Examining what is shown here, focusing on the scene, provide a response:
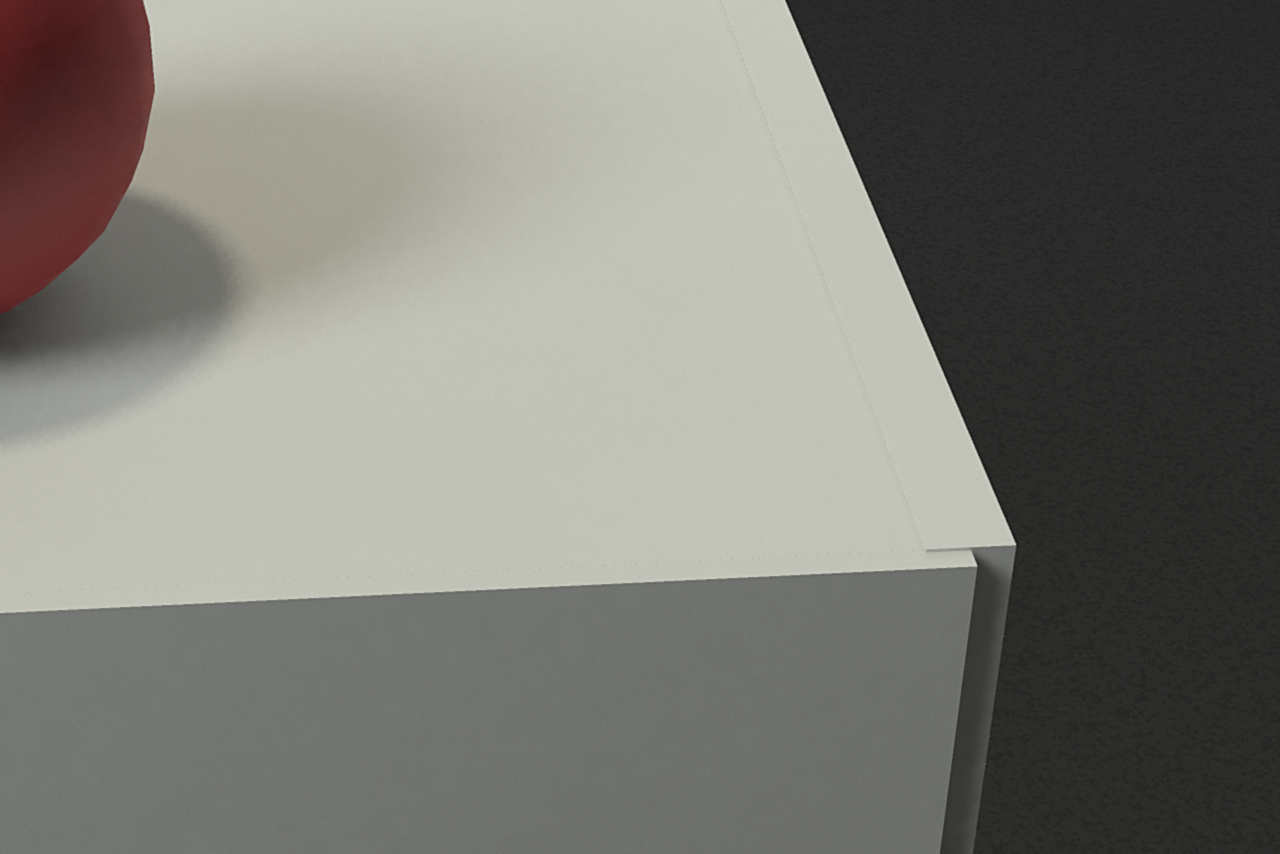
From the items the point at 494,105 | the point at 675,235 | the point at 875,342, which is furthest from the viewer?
the point at 494,105

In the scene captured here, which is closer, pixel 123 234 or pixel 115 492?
pixel 115 492

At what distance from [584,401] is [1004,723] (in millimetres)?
836

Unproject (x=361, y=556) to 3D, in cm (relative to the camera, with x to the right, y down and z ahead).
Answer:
(-3.5, 1.6, 31.1)

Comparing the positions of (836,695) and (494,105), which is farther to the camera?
(494,105)

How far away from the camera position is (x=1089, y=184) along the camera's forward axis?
1.616 metres

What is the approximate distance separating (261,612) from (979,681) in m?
0.097

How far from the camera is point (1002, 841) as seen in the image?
1080 mm

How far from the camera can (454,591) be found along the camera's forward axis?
0.306m

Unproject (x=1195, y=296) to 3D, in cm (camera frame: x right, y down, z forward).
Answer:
(33.9, -8.0, 149.5)

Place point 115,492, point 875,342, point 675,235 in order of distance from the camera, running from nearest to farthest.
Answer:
point 115,492, point 875,342, point 675,235

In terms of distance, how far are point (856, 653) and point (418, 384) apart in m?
0.074

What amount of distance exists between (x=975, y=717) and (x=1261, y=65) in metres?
1.538

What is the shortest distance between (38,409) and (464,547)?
0.068 meters

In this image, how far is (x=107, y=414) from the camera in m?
0.337

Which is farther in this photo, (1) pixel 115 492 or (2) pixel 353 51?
(2) pixel 353 51

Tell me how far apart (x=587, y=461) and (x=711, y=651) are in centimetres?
3.3

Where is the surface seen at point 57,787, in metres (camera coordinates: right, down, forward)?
(-0.075, 0.046, 0.315)

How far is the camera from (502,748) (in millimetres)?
321

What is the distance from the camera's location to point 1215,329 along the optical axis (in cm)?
146.2

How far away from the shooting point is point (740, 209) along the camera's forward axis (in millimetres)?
394

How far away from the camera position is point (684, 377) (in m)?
0.350

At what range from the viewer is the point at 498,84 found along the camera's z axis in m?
0.430
